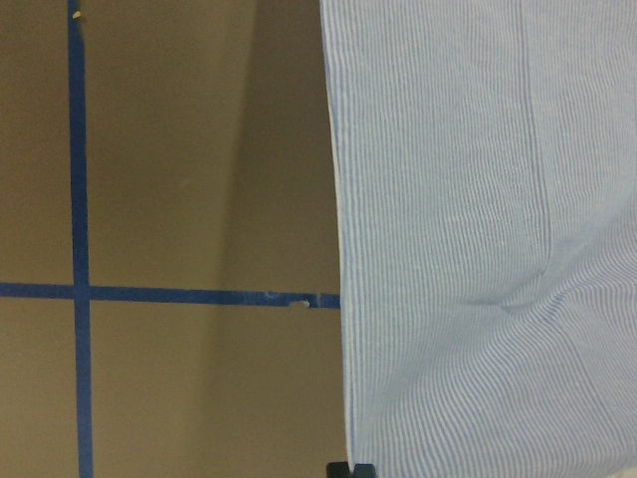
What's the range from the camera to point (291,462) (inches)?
About 13.3in.
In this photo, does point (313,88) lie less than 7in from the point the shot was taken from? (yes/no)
No.
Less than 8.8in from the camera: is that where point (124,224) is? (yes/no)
No.
